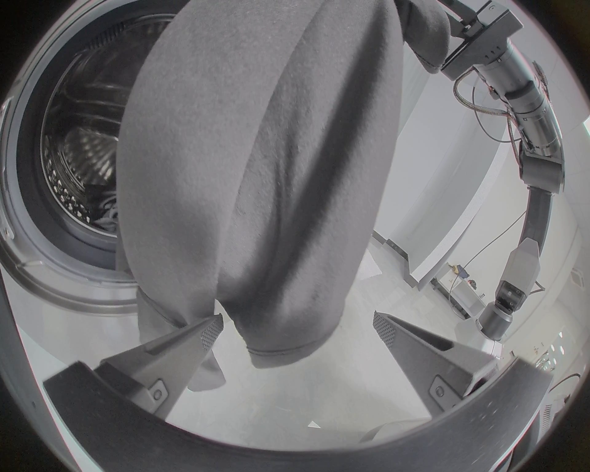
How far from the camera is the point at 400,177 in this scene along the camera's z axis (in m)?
1.92

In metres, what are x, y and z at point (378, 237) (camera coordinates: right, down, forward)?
(1.265, 0.039, 2.244)

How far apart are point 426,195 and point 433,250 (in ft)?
3.40

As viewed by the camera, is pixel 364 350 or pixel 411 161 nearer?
pixel 364 350

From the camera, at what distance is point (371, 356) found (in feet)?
1.85

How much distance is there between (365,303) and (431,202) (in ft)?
6.56

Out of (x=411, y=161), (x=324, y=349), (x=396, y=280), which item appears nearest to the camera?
(x=324, y=349)

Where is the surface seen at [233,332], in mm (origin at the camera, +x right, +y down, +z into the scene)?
(-194, 309, 434)

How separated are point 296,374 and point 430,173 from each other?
2.60 meters

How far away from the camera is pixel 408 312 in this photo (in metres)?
1.01

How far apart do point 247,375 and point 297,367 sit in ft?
0.54

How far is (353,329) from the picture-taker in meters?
0.66

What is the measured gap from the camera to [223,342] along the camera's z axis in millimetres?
394

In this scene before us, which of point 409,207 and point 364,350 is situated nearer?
point 364,350

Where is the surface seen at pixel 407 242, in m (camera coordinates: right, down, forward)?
(1.733, 0.115, 2.142)

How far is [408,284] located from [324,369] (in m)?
1.51

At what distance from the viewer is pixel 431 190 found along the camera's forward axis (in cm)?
177.7

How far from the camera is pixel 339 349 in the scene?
0.55m

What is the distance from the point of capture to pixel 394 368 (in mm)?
538

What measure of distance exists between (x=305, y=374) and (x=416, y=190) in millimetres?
2447

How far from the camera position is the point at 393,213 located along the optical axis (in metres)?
2.08

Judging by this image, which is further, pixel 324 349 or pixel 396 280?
pixel 396 280

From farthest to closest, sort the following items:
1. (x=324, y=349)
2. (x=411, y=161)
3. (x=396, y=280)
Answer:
1. (x=411, y=161)
2. (x=396, y=280)
3. (x=324, y=349)
